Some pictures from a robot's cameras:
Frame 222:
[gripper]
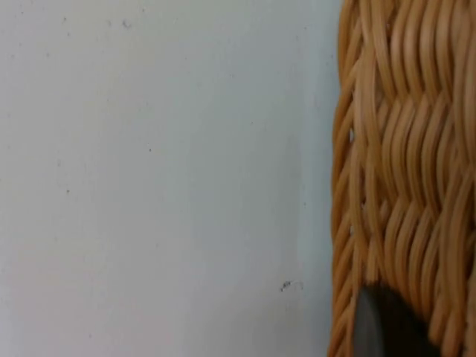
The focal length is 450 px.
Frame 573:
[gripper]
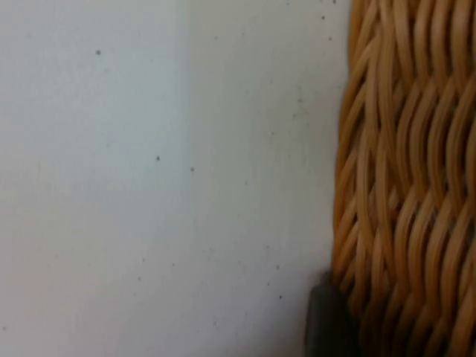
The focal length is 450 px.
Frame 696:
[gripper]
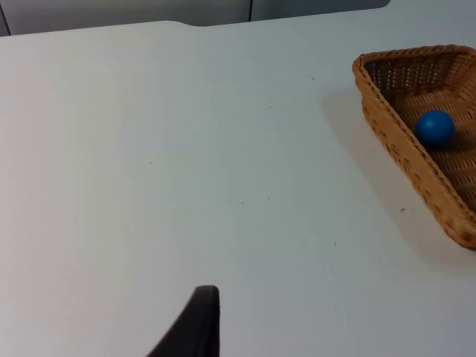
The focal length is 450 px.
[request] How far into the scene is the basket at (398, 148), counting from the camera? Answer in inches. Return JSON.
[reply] {"answer_in": 20.8}
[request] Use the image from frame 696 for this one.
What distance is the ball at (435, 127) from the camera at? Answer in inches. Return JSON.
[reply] {"answer_in": 21.4}
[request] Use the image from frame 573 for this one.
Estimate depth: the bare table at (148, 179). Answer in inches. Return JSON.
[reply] {"answer_in": 4.1}
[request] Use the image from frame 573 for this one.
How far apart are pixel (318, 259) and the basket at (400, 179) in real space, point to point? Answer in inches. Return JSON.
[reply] {"answer_in": 1.4}
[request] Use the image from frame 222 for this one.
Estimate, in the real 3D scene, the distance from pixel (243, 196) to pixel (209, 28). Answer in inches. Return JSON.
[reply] {"answer_in": 3.0}
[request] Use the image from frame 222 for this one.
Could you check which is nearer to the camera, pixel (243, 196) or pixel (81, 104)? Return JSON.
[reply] {"answer": "pixel (81, 104)"}
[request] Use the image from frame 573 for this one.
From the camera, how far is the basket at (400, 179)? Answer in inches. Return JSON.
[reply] {"answer_in": 4.1}
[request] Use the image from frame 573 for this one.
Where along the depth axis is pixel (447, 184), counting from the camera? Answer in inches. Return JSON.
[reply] {"answer_in": 3.9}
